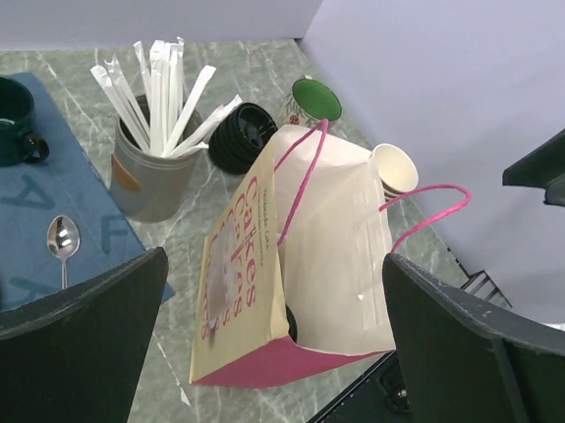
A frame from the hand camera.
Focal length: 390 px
Of the surface at (263, 384) and the surface at (437, 203), nearest the camera position is the surface at (263, 384).
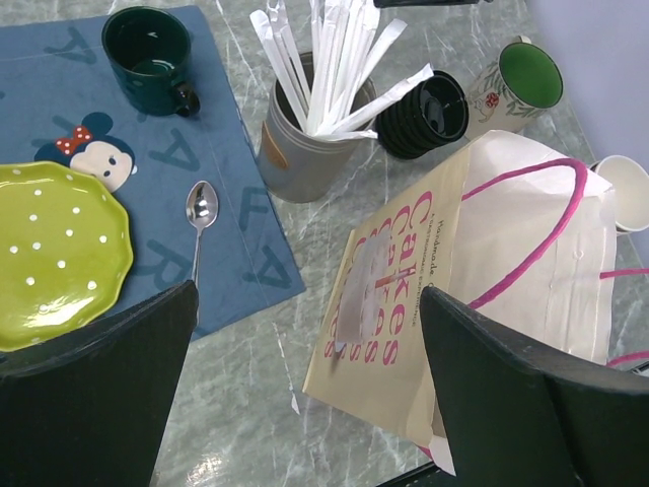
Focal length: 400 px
Of the surface at (217, 260) and the surface at (150, 351), nearest the camera position is the surface at (150, 351).
